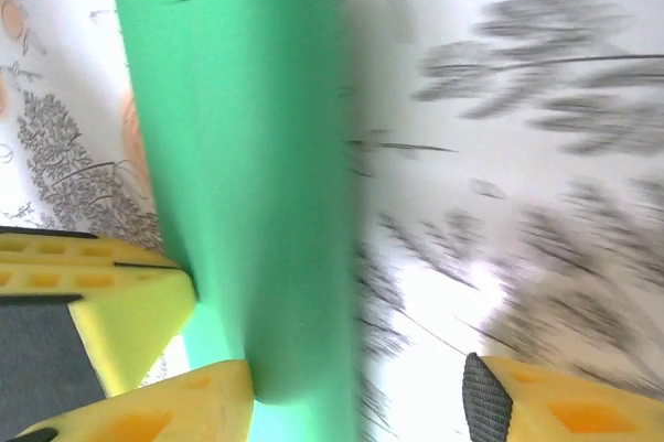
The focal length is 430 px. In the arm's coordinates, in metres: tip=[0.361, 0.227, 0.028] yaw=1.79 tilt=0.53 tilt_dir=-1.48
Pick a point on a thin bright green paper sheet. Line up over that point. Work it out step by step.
Thin bright green paper sheet: pixel (236, 57)
Spot straight below the gripper: (396, 331)
Offset right in the picture ≈ -0.023 m
Offset up in the picture ≈ 0.066 m
Picture right, in the arm's axes = (cos(yaw), sin(yaw)) = (cos(1.79), sin(1.79)) = (-0.217, 0.976)
Picture up, in the arm's axes = (-sin(yaw), cos(yaw)) = (-0.976, -0.217)
Move = offset right * picture right + offset up * picture up = -0.023 * (-0.217, 0.976) + 0.066 * (-0.976, -0.217) = (-0.059, -0.037) m
New position = tip + move = (0.361, 0.227) + (-0.059, -0.037) = (0.302, 0.190) m
Distance to move = sqrt((-0.059)^2 + (-0.037)^2) = 0.070 m
Lined up before the move (within 0.02 m)? 0.070 >= 0.02, so no
